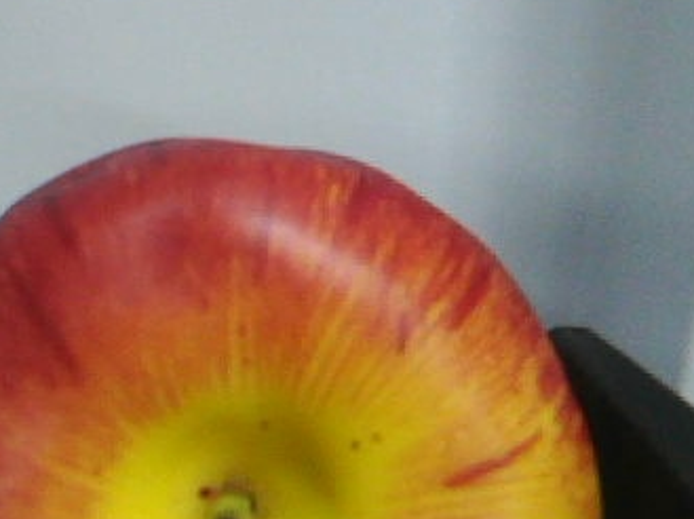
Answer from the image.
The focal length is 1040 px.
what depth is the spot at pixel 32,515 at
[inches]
About 3.3 inches
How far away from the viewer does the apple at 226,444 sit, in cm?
About 8.9 centimeters
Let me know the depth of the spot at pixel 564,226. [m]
About 0.189 meters
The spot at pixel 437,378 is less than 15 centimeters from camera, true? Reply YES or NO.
YES
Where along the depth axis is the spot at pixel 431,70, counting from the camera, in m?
About 0.179 meters
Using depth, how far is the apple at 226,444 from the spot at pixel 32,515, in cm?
About 1.7 centimeters
